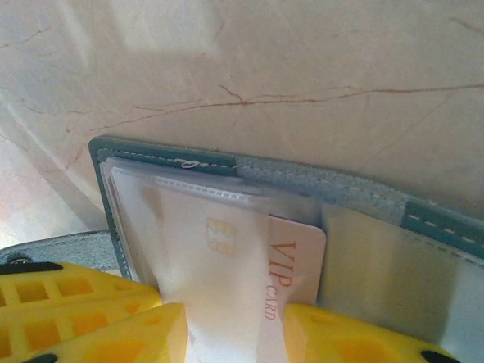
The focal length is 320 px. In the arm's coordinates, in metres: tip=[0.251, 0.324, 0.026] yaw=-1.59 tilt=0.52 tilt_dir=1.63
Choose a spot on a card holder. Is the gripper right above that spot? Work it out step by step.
Card holder: at (163, 156)
Going straight down, the gripper lands at: (244, 307)
Offset right in the image: about -0.031 m
Offset up in the image: about 0.040 m
Image right, in the arm's axes = (cos(yaw), sin(yaw)) = (cos(-1.59), sin(-1.59)) = (-0.019, -1.000)
Image up, in the arm's axes = (-sin(yaw), cos(yaw)) = (1.000, -0.019)
Move = offset right * image right + offset up * image up = -0.031 * (-0.019, -1.000) + 0.040 * (1.000, -0.019) = (0.041, 0.030) m
Target = tip + move = (0.251, 0.324) + (0.041, 0.030) = (0.292, 0.354) m
Distance to move = sqrt(0.041^2 + 0.030^2) = 0.051 m
Lined up (within 0.02 m)? 0.051 >= 0.02, so no
